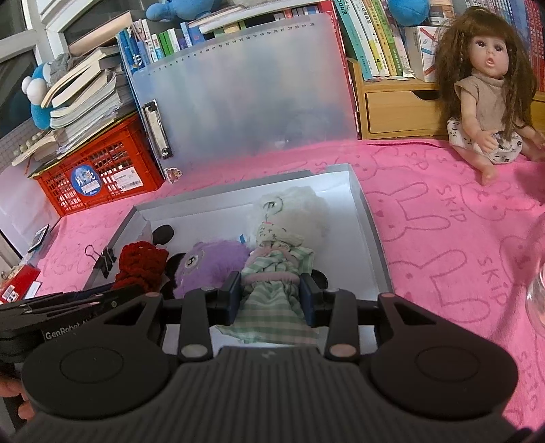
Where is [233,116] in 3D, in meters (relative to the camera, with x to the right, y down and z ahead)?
(-0.055, -0.153, 0.360)

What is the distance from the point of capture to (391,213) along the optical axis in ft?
0.80

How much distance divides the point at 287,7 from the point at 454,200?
34.2 cm

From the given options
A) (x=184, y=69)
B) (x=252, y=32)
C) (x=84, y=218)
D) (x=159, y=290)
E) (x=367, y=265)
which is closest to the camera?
(x=367, y=265)

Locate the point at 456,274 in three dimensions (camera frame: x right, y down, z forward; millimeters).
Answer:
(158, 48, 169)

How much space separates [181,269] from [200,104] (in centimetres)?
26.0

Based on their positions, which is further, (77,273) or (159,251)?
(77,273)

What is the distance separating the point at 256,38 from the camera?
11.50 inches

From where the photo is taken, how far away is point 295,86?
32.8 cm

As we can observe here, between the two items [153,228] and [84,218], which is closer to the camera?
[153,228]

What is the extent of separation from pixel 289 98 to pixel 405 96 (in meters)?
0.18

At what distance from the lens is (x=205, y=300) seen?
0.09 m

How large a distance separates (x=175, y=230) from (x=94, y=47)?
386 mm

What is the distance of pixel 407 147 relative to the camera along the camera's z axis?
323mm

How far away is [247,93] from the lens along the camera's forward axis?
0.34 meters

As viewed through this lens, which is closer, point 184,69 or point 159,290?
point 159,290

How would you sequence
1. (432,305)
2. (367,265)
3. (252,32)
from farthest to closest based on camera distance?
1. (252,32)
2. (367,265)
3. (432,305)

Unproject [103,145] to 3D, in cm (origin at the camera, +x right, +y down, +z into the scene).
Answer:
(-30.7, -13.3, 38.1)

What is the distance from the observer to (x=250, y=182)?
0.30m

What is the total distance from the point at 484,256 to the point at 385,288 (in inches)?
4.55

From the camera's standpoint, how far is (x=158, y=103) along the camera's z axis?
13.50 inches

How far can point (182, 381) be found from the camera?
4.4 cm
